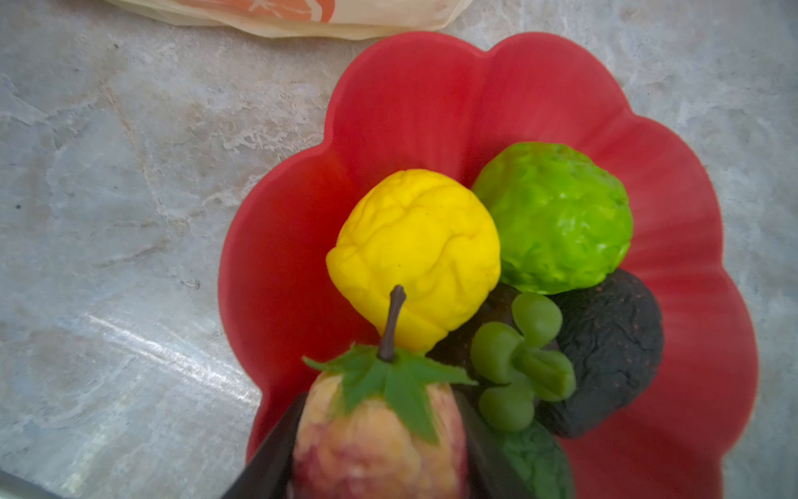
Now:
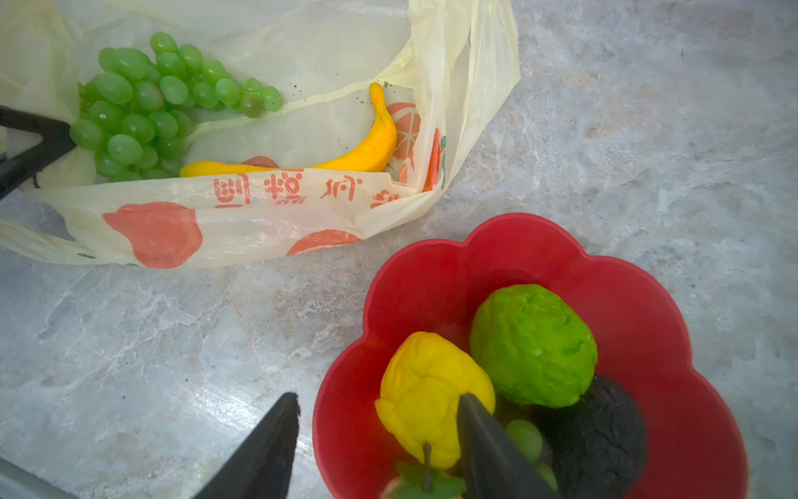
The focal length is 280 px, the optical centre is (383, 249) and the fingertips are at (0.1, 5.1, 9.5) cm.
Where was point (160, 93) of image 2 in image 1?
out of view
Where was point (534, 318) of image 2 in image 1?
[572, 159]
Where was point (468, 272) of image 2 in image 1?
[475, 115]
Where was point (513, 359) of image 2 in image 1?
[539, 207]
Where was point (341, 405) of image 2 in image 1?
[275, 247]
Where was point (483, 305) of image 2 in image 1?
[491, 162]
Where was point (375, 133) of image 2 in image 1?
out of view
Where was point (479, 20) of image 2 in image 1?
out of view
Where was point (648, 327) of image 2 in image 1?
[681, 216]
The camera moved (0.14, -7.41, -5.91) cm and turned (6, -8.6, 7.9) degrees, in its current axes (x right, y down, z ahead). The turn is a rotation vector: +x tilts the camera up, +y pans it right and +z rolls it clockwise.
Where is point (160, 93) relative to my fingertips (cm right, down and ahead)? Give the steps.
In image 1: out of view, so can't triangulate
Depth by eye ≈ 21.3 cm
Right of the camera ≈ -17.0 cm
Down from the camera ≈ -11.1 cm
From the fingertips = (right, down, depth) - fingertips = (-17.0, -11.1, 21.3) - (0.1, 5.1, 9.5) = (-17.1, -16.2, 11.8) cm
Between the fingers? no
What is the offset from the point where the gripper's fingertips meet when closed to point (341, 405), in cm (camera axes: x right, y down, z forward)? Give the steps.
In image 1: (275, 247)
Lens distortion: small, but non-square pixels can throw off triangulation
Depth by eye ≈ 17.3 cm
Right of the camera ≈ -2.6 cm
Down from the camera ≈ 9.0 cm
From the fingertips = (right, down, depth) - fingertips = (-2.6, 9.0, 17.3) - (0.1, 5.1, 9.5) = (-2.7, 3.9, 7.8) cm
Between the fingers? no
